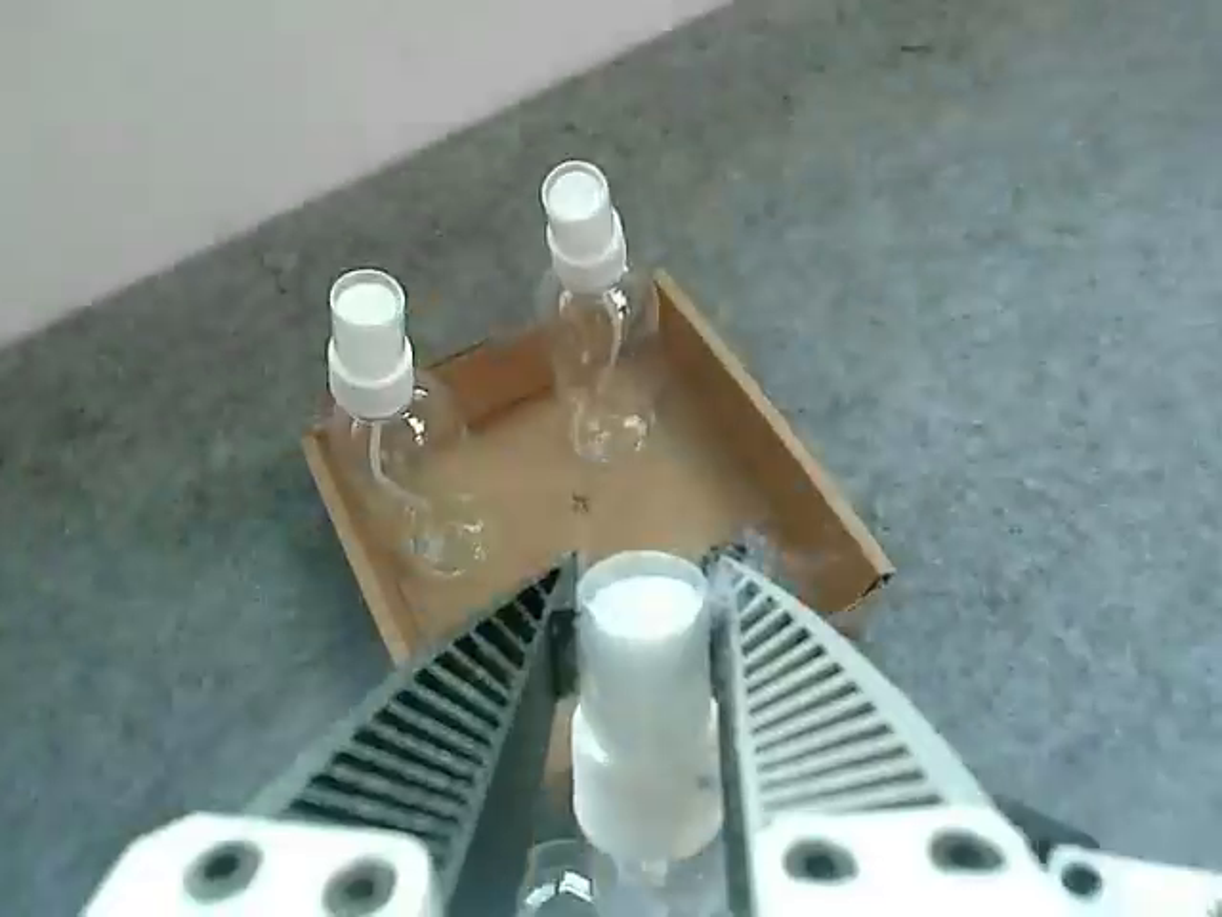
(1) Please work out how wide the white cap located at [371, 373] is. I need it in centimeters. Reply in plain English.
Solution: The white cap located at [371, 373] is approximately 2.1 centimetres in width.
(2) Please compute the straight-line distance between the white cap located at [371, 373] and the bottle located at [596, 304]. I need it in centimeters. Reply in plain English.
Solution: In the real scene, the white cap located at [371, 373] and the bottle located at [596, 304] are separated by 7.9 centimetres, point to point.
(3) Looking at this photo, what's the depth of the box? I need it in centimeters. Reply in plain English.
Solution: Relative to the camera, the box sits at a depth of 35.0 centimetres.
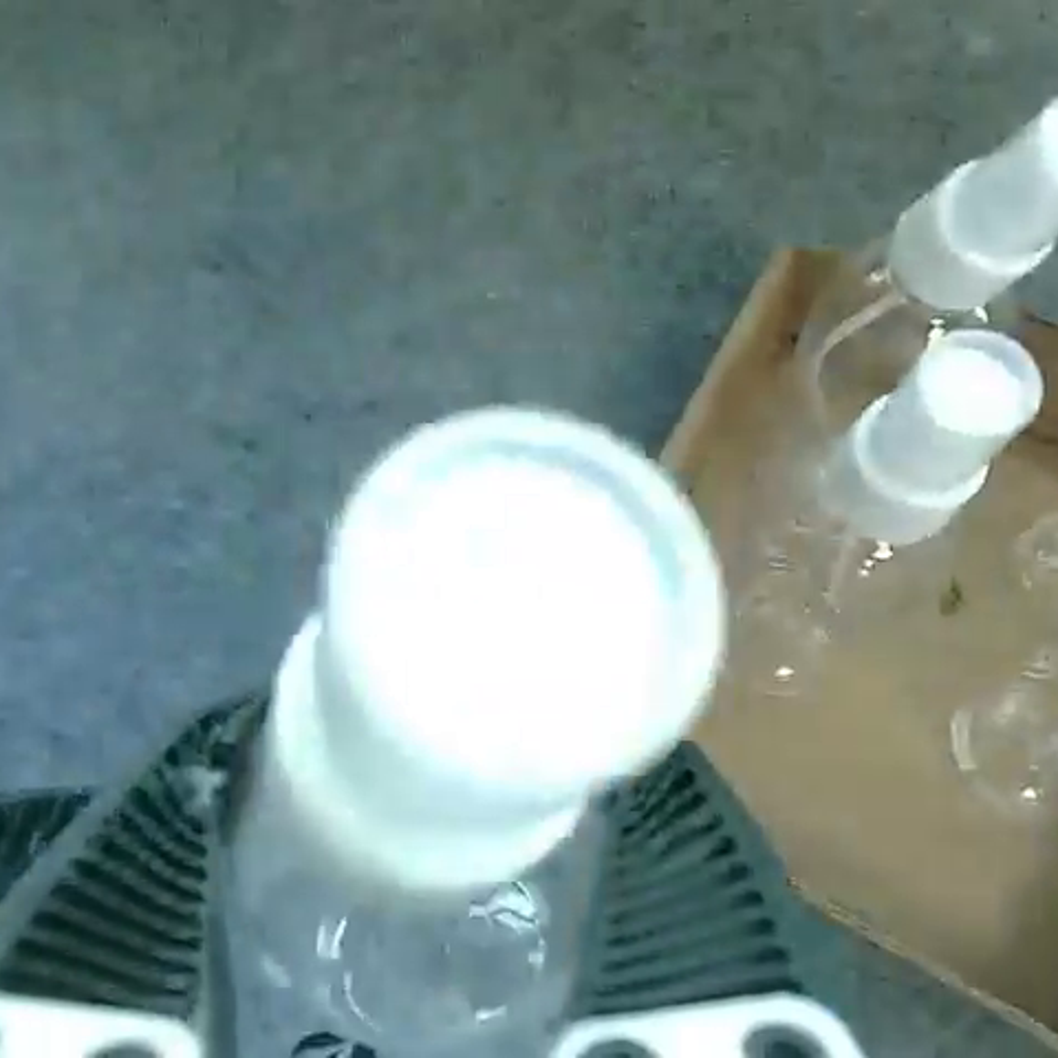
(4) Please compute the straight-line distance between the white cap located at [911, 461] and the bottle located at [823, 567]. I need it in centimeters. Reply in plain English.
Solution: In the real scene, the white cap located at [911, 461] and the bottle located at [823, 567] are separated by 12.1 centimetres, point to point.
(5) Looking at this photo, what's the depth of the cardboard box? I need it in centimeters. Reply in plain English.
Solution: Relative to the camera, the cardboard box sits at a depth of 25.0 centimetres.
